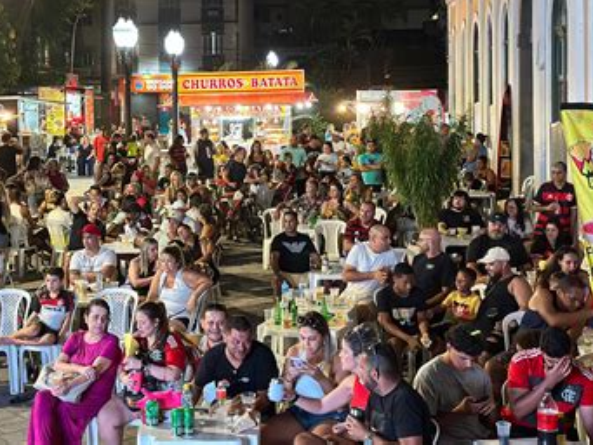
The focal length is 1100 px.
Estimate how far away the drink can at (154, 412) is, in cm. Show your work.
Edge pixels: (153, 399), (153, 426)
Actual size ≈ 16.0 cm
Apparent size = 426 - 399 = 27 px
Distance from the camera = focal length · actual size / apparent size = 1100 · 16.0 / 27 = 651.9 cm
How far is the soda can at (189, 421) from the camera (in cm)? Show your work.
Edge pixels: (188, 406), (190, 435)
Actual size ≈ 16.8 cm
Apparent size = √((190 - 188)² + (435 - 406)²) = 29 px
Distance from the camera = focal length · actual size / apparent size = 1100 · 16.8 / 29 = 637.2 cm
